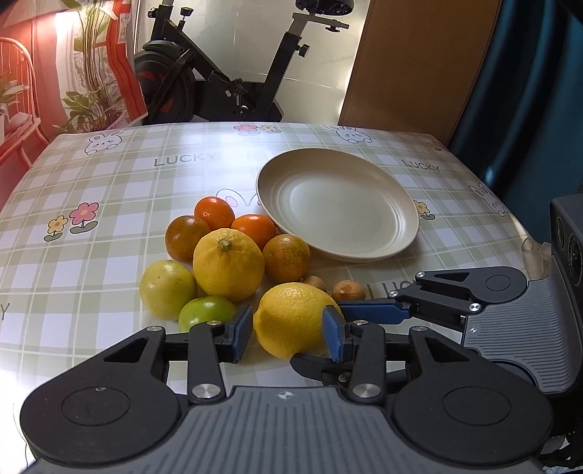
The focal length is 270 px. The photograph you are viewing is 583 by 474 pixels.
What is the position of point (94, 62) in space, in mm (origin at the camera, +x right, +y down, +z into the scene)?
(-717, -684, 640)

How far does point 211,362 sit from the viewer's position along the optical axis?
0.243 feet

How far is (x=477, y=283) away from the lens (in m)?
0.142

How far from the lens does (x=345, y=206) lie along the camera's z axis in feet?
1.047

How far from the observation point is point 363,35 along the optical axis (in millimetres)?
483

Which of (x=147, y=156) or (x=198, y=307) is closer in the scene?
(x=198, y=307)

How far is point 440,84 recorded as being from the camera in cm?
50.7

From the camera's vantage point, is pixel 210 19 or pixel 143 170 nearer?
pixel 143 170

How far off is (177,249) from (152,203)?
0.354 ft

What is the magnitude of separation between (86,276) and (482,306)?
31.4 centimetres

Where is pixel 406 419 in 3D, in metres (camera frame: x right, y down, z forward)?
(0.026, 0.038, 0.047)

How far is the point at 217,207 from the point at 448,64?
2.122 ft

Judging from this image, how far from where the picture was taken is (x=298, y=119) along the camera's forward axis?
124.1 cm

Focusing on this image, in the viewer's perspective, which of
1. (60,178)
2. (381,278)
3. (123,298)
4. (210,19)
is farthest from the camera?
(210,19)

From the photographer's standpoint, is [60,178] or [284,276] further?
[60,178]

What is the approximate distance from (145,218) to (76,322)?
13.3 cm

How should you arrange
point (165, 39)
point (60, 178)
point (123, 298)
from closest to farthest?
1. point (123, 298)
2. point (60, 178)
3. point (165, 39)

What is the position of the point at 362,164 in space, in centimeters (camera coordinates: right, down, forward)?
(10.5, -11.4, 35.6)

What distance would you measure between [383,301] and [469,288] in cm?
5.9

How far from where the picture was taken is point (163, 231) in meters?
0.258

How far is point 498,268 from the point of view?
5.63 inches

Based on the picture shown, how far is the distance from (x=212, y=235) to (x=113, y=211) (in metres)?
0.170

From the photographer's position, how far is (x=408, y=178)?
1.317ft
